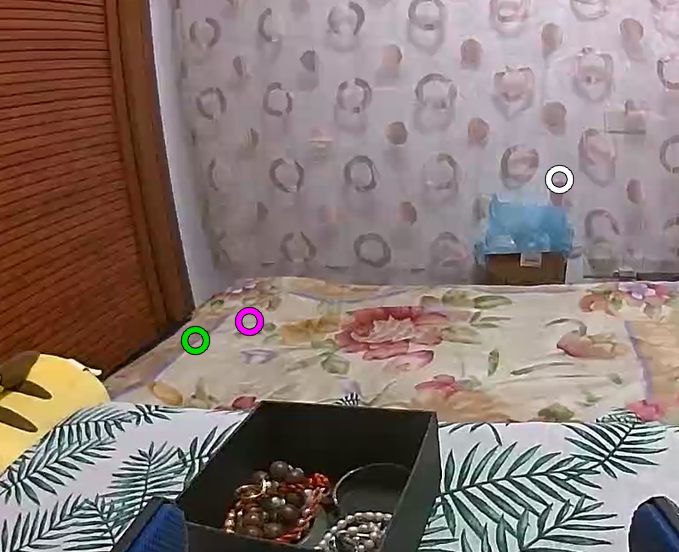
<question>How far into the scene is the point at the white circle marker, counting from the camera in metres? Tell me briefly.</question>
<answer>2.0 m or so.</answer>
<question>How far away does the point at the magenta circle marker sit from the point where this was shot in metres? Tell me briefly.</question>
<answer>Somewhere near 1.4 m.</answer>
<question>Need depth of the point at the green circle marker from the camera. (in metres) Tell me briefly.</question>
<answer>Roughly 1.3 m from the viewpoint.</answer>
